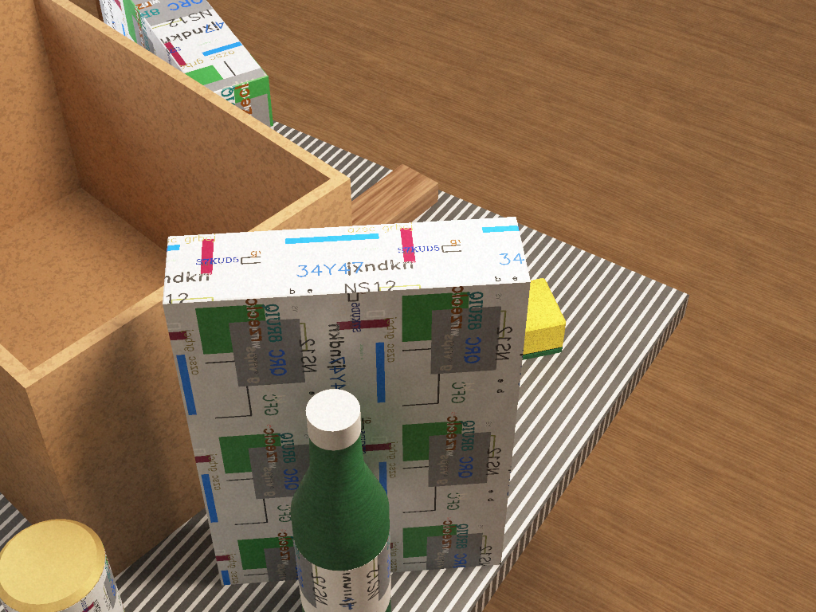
Question: Which object lies further away from the lens, the bottle at <340, 515> or the block at <395, 198>?
Answer: the block

Question: Can you measure the block at <395, 198> to the bottle at <340, 515>? Round it.
Answer: around 0.46 m

Question: Check whether the distance from the camera to the box at <371, 340> exceeds 0.9 m. Return a boolean.
Answer: false

